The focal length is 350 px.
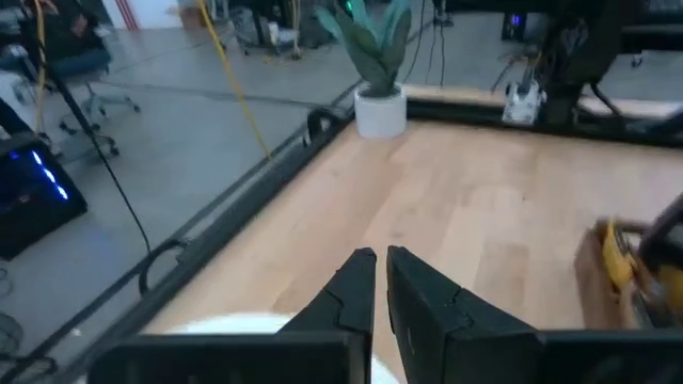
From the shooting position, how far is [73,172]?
101.02 inches

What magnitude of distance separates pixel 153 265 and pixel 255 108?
2009mm

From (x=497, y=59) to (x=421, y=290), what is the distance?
3919 millimetres

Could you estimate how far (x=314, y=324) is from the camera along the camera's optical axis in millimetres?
60

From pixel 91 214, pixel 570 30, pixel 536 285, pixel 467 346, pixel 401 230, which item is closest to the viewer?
pixel 467 346

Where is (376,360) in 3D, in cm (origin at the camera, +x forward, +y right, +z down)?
(30.7, 2.8, 14.7)

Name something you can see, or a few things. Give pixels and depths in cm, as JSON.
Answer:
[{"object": "potted plant", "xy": [376, 74], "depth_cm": 57.6}]

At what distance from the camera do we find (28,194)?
188.9cm

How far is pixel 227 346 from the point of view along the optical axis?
3.5cm

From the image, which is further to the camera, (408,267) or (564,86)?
(564,86)

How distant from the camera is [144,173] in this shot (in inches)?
95.78

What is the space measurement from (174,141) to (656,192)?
299.0 cm

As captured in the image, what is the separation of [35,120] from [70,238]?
1.293 meters

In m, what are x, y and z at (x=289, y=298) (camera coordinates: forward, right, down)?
(0.374, -0.059, 0.111)

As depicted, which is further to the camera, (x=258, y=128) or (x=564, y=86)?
(x=258, y=128)

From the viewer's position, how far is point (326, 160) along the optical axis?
1.958 feet

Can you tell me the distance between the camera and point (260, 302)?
0.373 meters

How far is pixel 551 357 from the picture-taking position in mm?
35
